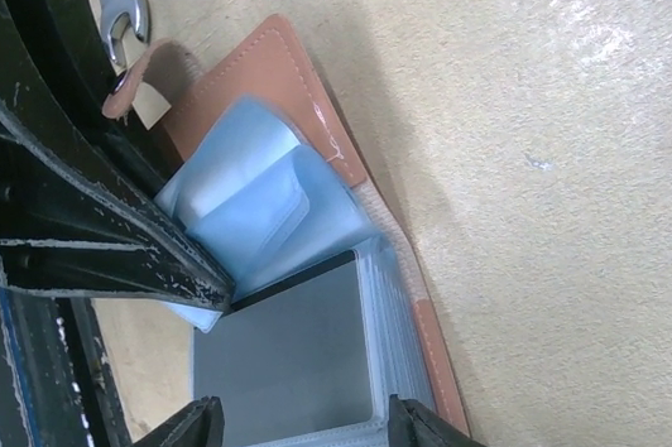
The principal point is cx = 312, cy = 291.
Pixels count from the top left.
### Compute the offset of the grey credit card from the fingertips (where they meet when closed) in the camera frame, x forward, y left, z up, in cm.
3.4, 0.8, 0.5

